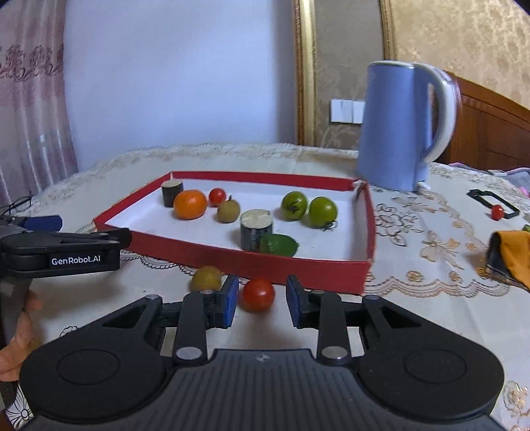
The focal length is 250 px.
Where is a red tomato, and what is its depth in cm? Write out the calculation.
Position in the image: (258, 293)
Edge pixels: (257, 278), (257, 312)
Apparent span = 312 − 278 = 34 px
Real span ≈ 2.6 cm
Distance from the camera = focal length × real span ÷ apparent span = 250 × 2.6 ÷ 34 = 19.1 cm
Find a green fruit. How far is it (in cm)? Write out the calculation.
Position in the image: (293, 202)
Edge pixels: (294, 191), (294, 220)
Apparent span = 220 − 191 = 29 px
Real span ≈ 3.5 cm
Distance from the camera = focal length × real span ÷ apparent span = 250 × 3.5 ÷ 29 = 30.2 cm
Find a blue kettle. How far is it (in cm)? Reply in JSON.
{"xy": [398, 147], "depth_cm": 36.2}
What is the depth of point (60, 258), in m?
0.113
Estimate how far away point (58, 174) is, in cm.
101.2
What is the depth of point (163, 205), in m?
0.366
